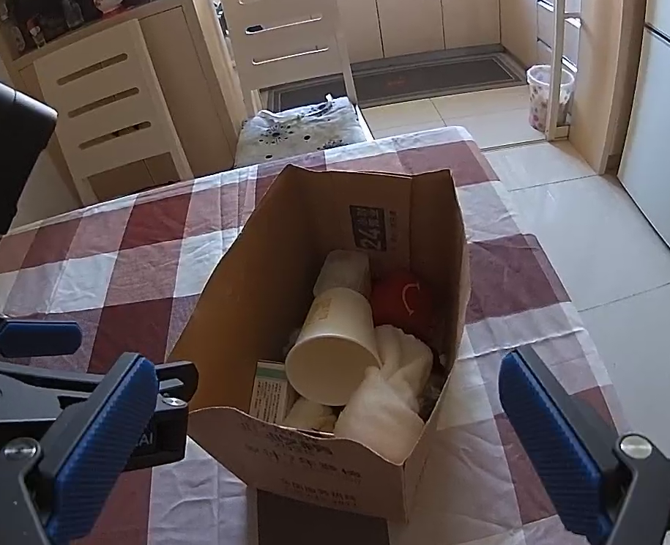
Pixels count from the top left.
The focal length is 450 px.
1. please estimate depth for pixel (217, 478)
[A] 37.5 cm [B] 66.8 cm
[A] 37.5 cm
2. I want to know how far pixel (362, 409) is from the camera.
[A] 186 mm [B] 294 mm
[B] 294 mm
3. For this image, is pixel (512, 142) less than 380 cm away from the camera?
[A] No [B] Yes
[B] Yes
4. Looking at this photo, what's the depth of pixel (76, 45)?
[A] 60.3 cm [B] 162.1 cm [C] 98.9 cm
[C] 98.9 cm
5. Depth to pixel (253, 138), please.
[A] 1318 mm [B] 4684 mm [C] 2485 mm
[A] 1318 mm
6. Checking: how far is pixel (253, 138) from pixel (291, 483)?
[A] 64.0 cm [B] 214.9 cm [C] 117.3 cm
[C] 117.3 cm
